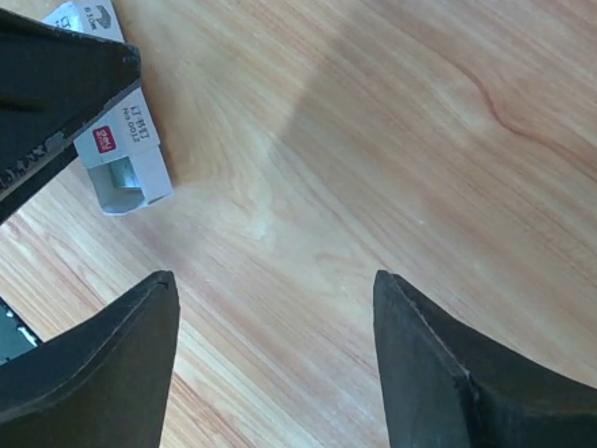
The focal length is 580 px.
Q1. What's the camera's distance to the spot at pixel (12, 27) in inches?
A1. 5.8

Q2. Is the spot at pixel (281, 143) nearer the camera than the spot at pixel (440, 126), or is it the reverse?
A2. spot at pixel (440, 126)

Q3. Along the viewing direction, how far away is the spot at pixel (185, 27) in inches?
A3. 7.3

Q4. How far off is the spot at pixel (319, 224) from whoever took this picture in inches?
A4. 7.4

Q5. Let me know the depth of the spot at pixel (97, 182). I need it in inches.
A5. 8.4

